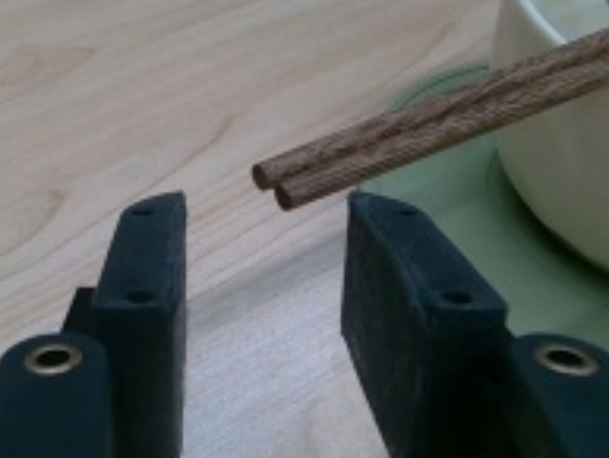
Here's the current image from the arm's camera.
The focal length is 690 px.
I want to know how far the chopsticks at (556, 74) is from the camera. The chopsticks at (556, 74) sits about 13.6 centimeters away.
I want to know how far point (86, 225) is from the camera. Point (86, 225) sits about 19.1 centimeters away.
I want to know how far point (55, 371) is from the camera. Point (55, 371) sits about 6.7 centimeters away.
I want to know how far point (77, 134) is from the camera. Point (77, 134) sits about 21.6 centimeters away.
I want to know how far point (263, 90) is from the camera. Point (263, 90) sits about 24.5 centimeters away.
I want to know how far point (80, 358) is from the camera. Point (80, 358) sits about 6.9 centimeters away.
